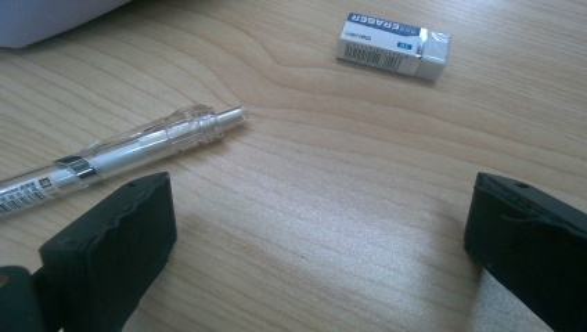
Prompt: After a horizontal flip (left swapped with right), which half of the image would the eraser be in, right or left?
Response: left

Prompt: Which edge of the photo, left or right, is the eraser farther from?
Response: left

